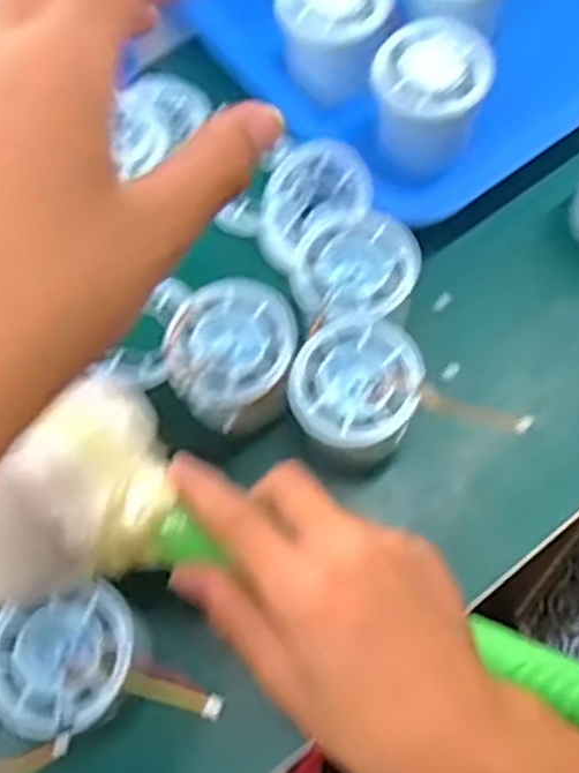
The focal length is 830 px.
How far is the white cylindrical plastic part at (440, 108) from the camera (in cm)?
43.5
